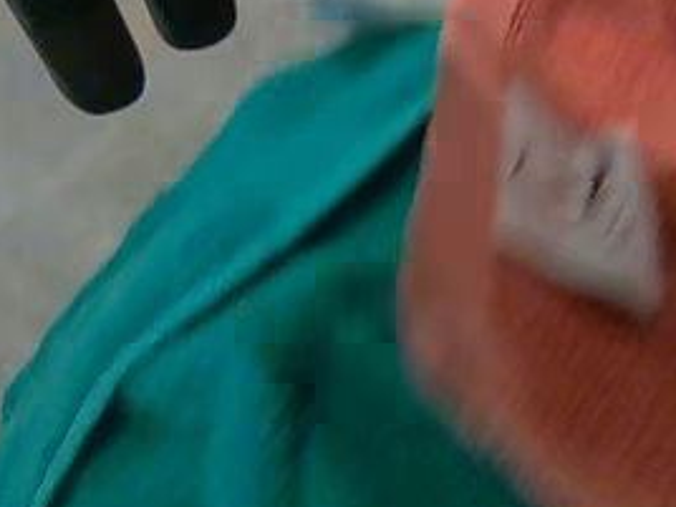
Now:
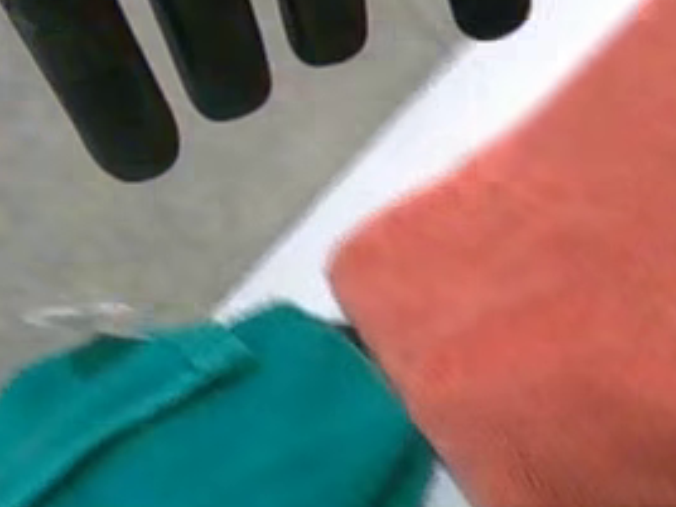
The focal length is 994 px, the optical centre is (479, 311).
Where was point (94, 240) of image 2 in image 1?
[271, 24]
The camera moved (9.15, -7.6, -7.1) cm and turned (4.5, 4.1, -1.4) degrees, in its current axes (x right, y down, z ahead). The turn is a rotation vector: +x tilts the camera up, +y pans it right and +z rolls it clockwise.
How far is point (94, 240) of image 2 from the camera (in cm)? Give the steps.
In image 1: (271, 24)
Lens distortion: small
Without the rotation = (271, 24) rotated by (-4.5, -4.1, 1.4) degrees = (207, 97)
Shift in y = 97 - 240 = -143 px
Pixels from centre = 97 - 311 = -214 px
Depth = (focal length * move down - pixels from centre * move ahead) / shift = (994 * (-7.6) - (-214) * (-7.1)) / (-143) = (-7554.4 - 1519.4) / (-143) = -9073.8 / (-143) = 63.5 cm
